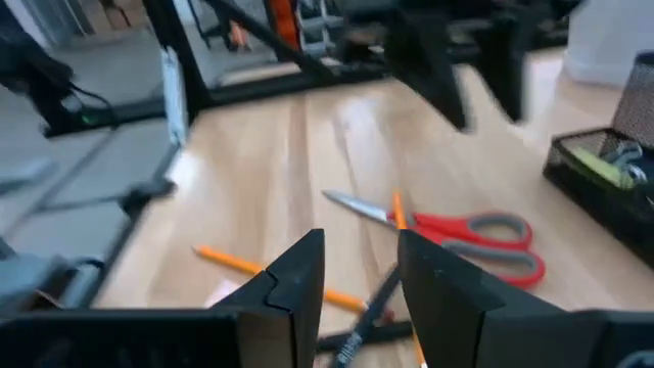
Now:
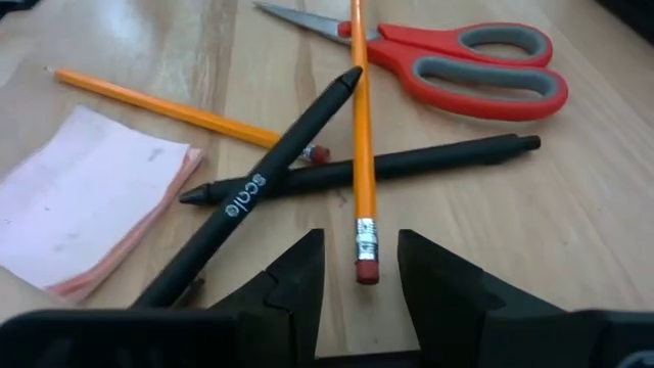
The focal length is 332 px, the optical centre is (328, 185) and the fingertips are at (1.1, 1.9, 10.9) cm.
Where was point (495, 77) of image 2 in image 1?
[495, 256]
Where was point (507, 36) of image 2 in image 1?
[500, 221]
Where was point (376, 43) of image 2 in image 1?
[413, 227]
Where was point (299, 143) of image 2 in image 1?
[377, 310]
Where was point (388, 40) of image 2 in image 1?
[421, 225]
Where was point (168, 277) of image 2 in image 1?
out of view
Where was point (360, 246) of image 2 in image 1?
out of view
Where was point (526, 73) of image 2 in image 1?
[516, 254]
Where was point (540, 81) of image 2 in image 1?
[526, 260]
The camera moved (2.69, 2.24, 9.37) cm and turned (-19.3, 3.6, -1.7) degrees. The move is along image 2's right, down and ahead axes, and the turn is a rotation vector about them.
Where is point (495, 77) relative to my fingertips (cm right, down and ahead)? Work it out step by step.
In image 1: (495, 256)
Lens distortion: small
Corrected for the turn = (495, 256) rotated by (19.3, -3.6, 1.7) degrees = (467, 147)
Disparity in y = 147 − 77 = 70 px
Pixels from centre = 147 − 185 = -38 px
Depth = (focal length × move down − pixels from centre × move ahead) ÷ disparity = (332 × 2.24 − (-38) × 9.37) ÷ 70 = (743.68 − (-356.06)) ÷ 70 = 1099.74 ÷ 70 = 15.7 cm
Right of the camera = (x − centre x) × depth ÷ focal length = (495 − 328) × 15.7 ÷ 332 = 7.9 cm
Down from the camera = (y − centre y) × depth ÷ focal length = (77 − 185) × 15.7 ÷ 332 = -5.1 cm
From the fingertips = (right, down, depth) − fingertips = (7.9, -5.1, 15.7) − (1.1, 1.9, 10.9) = (6.8, -7.0, 4.8) cm
Would the fingertips close on that exact spot? no
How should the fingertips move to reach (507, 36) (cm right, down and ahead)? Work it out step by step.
In image 1: (500, 221)
Lens distortion: small
Corrected for the turn = (500, 221) rotated by (19.3, -3.6, 1.7) degrees = (478, 113)
Disparity in y = 113 − 36 = 77 px
Pixels from centre = 113 − 185 = -72 px
Depth = (focal length × move down − pixels from centre × move ahead) ÷ disparity = (332 × 2.24 − (-72) × 9.37) ÷ 77 = (743.68 − (-674.64)) ÷ 77 = 1418.32 ÷ 77 = 18.4 cm
Right of the camera ≈ 10.1 cm
Down from the camera ≈ -8.4 cm
From the fingertips = (right, down, depth) − fingertips = (10.1, -8.4, 18.4) − (1.1, 1.9, 10.9) = (9.0, -10.3, 7.5) cm
Would the fingertips close on that exact spot? no
